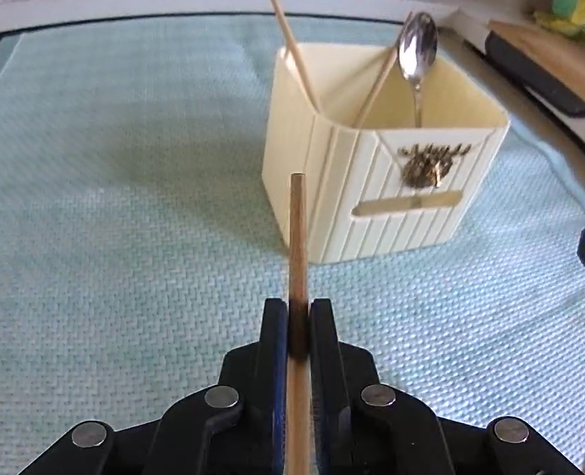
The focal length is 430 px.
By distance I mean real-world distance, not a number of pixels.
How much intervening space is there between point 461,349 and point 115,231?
0.927 ft

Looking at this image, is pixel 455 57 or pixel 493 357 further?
pixel 455 57

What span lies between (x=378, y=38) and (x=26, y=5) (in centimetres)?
60.6

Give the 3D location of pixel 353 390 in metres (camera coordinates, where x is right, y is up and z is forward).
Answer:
(0.013, -0.032, 0.086)

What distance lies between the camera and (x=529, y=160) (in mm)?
474

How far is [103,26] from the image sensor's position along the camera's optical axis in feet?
1.903

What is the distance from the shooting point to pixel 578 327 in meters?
0.316

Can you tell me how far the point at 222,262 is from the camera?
32.1 cm

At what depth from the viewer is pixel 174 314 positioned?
284mm

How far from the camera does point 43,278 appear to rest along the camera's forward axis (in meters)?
0.283

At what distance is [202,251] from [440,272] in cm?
19.1

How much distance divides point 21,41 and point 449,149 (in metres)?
0.646

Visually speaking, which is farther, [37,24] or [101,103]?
[37,24]

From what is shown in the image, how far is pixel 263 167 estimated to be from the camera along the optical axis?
375 millimetres

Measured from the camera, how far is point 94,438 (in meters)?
0.069

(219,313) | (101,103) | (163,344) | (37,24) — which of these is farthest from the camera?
(37,24)

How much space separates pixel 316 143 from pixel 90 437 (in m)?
0.221

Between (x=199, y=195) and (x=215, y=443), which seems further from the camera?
(x=199, y=195)

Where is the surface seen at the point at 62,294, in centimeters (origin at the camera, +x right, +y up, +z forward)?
(-16.6, -4.4, 27.8)

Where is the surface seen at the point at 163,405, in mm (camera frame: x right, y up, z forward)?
(-78, -103, 240)

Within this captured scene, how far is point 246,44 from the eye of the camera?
592 millimetres

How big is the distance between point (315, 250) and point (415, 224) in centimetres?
8.2

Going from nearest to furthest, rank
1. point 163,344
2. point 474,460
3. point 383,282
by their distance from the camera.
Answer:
1. point 474,460
2. point 163,344
3. point 383,282
